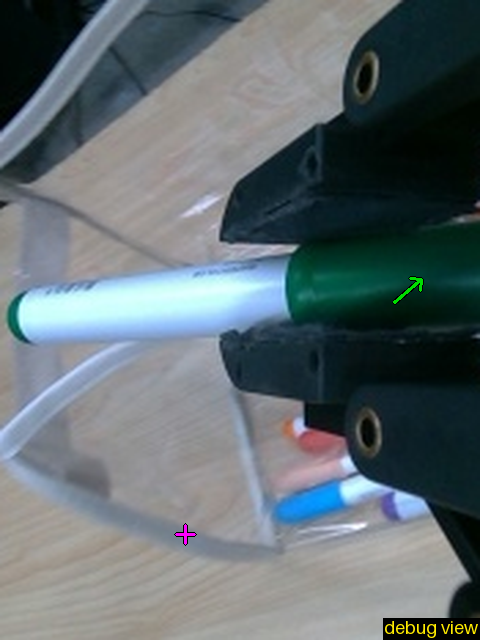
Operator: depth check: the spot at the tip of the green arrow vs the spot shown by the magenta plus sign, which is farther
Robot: The spot shown by the magenta plus sign.
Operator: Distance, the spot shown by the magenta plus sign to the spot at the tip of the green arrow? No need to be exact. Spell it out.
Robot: Twenty-two centimetres.
